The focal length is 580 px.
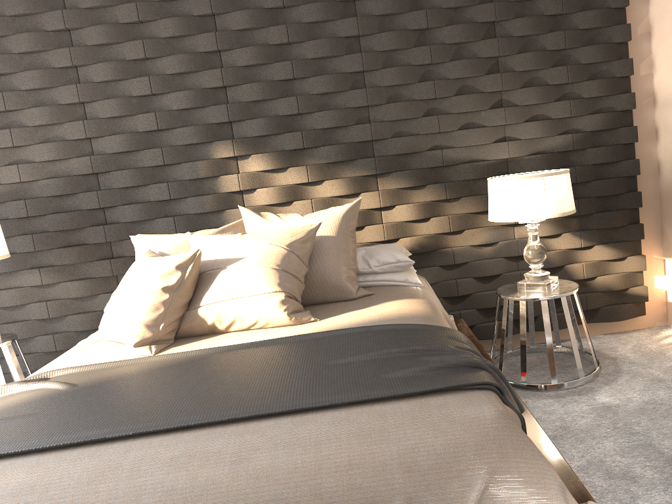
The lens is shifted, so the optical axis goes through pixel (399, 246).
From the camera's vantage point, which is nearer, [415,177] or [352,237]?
[352,237]

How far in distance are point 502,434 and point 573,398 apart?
1.52m

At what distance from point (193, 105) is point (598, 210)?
248 cm

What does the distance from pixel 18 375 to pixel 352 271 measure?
5.76 feet

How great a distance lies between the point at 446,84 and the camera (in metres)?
3.38

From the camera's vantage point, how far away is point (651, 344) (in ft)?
11.3

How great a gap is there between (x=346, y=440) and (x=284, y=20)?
2.61 m

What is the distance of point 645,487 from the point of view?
6.72 ft

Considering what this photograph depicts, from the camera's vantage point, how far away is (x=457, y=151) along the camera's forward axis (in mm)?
3441

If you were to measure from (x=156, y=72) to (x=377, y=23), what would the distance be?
4.21 ft

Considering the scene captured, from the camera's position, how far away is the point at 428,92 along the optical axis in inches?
133

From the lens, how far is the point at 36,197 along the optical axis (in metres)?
3.31

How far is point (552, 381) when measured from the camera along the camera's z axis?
2958 mm

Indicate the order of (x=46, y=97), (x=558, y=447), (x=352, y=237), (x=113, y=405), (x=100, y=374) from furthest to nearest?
(x=46, y=97), (x=352, y=237), (x=558, y=447), (x=100, y=374), (x=113, y=405)

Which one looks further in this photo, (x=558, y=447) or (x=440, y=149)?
(x=440, y=149)

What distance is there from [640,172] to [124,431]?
10.2 feet

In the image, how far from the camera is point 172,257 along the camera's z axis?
239cm

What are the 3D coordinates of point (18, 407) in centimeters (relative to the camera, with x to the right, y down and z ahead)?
(-119, 50, 181)

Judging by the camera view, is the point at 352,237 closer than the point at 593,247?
Yes

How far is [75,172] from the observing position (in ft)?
10.8

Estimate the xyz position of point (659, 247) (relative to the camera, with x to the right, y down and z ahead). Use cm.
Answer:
(166, 1, 369)

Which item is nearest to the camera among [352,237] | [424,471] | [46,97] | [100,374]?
[424,471]

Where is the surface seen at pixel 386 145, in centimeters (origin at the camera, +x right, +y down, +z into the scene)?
(-7, -60, 341)
